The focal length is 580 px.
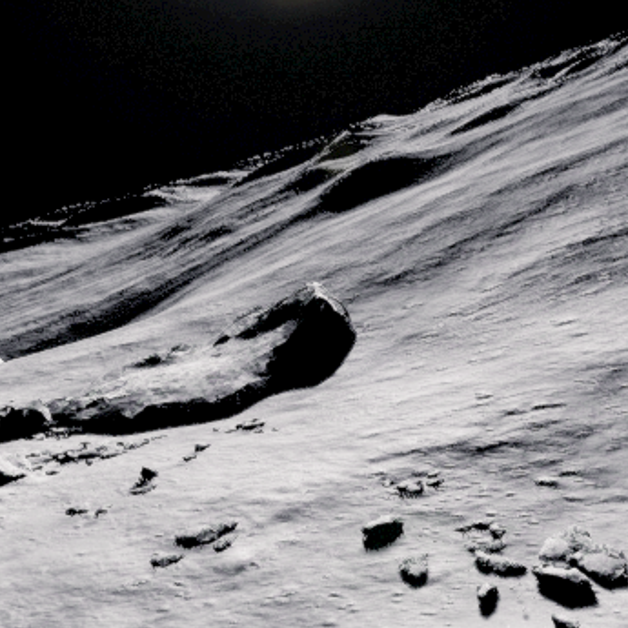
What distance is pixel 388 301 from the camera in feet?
201

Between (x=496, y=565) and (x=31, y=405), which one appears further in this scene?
(x=31, y=405)

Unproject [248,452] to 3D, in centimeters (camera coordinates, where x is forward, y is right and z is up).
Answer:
(2948, -306, -655)

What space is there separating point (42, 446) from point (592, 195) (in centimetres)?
5864

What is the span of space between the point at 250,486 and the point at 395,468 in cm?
591

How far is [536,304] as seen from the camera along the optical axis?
1662 inches

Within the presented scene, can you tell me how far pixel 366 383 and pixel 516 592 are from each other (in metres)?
23.2

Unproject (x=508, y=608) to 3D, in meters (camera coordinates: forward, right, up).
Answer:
(14.47, 4.69, -6.93)

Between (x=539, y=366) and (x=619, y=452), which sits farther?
(x=539, y=366)

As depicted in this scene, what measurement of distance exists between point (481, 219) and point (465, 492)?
60.6 metres

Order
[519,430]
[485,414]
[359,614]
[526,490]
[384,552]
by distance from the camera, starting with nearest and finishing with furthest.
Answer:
[359,614], [384,552], [526,490], [519,430], [485,414]

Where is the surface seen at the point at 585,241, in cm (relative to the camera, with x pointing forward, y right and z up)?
(5133, 2492, 671)

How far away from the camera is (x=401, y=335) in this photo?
49.1m

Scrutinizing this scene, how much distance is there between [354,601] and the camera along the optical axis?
15.9 meters

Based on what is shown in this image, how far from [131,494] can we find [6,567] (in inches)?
213

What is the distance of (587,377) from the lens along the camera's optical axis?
26.6m

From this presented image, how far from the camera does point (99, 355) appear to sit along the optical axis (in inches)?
2933

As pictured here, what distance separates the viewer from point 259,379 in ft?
144

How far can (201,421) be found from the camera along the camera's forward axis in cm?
3972

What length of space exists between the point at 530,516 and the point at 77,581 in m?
14.2

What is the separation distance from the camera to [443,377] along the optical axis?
1318 inches

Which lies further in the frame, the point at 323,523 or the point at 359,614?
the point at 323,523

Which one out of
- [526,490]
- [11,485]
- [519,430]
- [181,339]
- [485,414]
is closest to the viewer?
[526,490]
